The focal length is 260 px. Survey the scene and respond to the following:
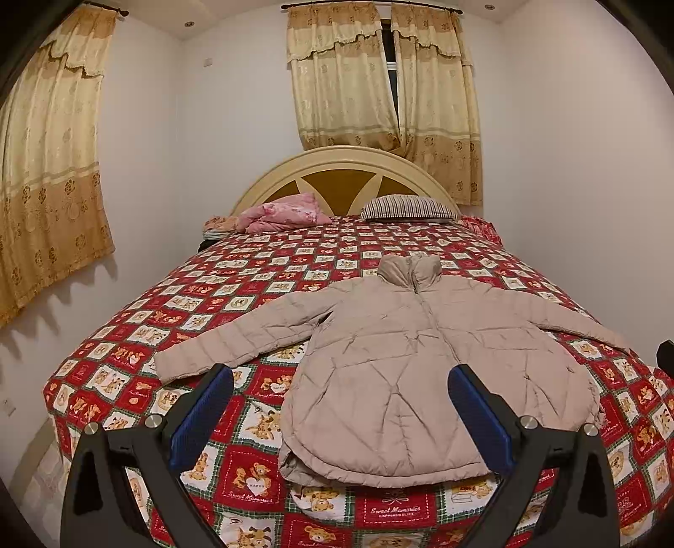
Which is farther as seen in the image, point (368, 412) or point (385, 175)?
point (385, 175)

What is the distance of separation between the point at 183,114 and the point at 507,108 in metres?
2.852

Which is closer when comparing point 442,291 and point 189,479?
point 189,479

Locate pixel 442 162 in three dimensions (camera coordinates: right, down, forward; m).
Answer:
(0.812, -0.999, 1.747)

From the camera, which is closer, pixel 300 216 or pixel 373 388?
pixel 373 388

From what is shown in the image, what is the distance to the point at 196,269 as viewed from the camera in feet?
3.310

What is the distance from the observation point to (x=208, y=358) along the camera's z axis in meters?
0.445

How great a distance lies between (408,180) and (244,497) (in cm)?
203.5

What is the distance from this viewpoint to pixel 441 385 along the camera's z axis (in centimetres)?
32.4

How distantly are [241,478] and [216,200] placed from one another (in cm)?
221.7

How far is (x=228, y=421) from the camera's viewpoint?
0.330m

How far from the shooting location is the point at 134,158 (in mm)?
1287

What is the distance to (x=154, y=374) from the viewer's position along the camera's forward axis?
0.412 meters

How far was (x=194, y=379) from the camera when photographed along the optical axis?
411 mm

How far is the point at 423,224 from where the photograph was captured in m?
1.571

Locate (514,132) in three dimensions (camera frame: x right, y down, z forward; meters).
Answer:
(1.476, -1.329, 1.519)

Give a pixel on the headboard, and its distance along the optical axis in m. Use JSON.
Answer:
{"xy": [337, 177], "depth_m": 1.851}

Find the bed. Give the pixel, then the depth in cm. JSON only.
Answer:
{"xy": [139, 337], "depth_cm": 52.8}

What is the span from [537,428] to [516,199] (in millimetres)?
2386
